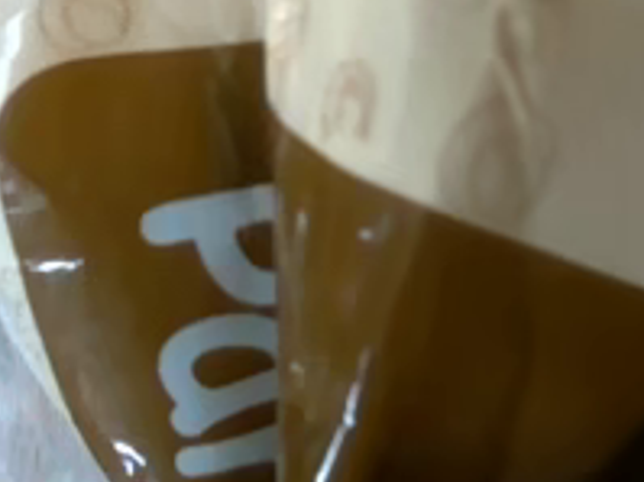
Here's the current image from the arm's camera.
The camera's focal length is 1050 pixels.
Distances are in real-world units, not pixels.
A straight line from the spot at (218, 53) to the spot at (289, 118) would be 0.9 cm long.
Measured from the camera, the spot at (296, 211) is 7.0 cm away.
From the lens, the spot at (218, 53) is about 7.4 cm away.
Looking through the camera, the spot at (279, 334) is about 7.3 cm away.
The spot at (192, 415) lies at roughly 7.9 cm from the camera.
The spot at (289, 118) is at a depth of 6.9 cm.
